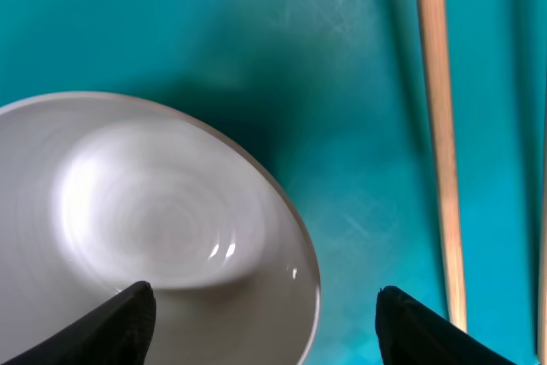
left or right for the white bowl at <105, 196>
left
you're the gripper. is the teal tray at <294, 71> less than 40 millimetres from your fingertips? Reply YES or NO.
NO
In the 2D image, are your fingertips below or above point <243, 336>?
above
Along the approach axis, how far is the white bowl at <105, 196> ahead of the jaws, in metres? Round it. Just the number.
0.05
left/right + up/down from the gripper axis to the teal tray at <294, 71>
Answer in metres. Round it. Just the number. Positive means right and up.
0.01, 0.06
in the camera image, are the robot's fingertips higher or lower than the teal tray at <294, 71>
lower
